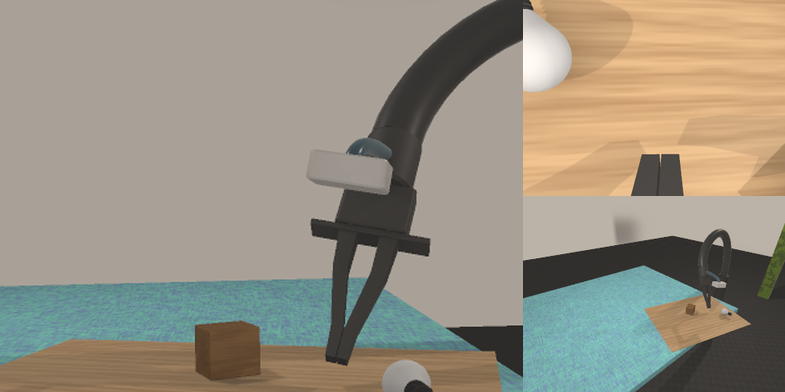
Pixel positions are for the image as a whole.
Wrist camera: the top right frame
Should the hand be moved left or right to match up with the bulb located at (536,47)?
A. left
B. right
A
